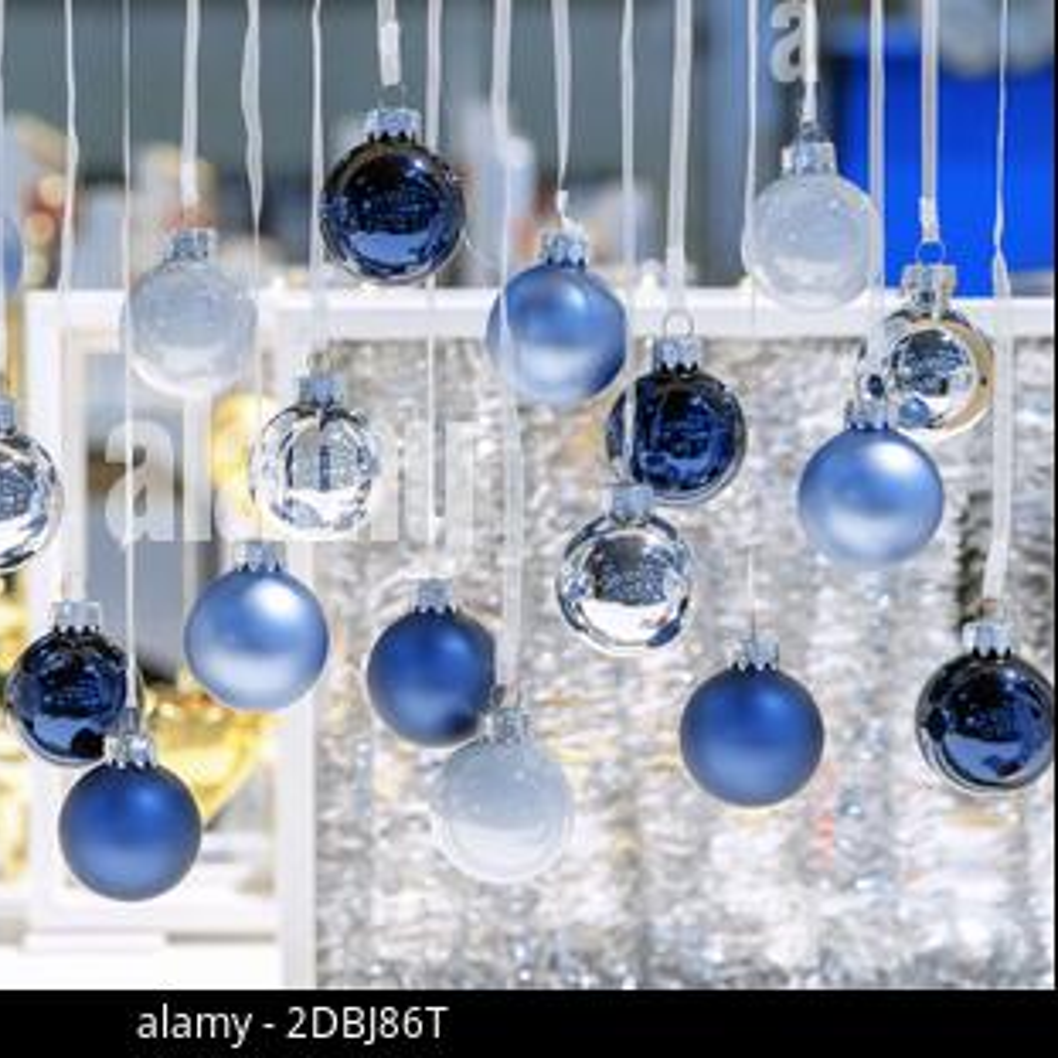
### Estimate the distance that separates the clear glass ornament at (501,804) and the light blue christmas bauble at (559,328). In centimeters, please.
approx 20.1 centimeters

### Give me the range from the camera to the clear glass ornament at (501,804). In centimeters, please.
Estimated at 153.9 centimeters.

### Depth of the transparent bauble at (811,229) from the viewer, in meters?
Close to 1.553 meters.

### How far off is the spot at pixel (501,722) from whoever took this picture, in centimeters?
Close to 156.4 centimeters.

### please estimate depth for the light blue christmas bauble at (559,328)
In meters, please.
It's 1.518 meters away.

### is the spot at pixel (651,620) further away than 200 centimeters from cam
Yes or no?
no

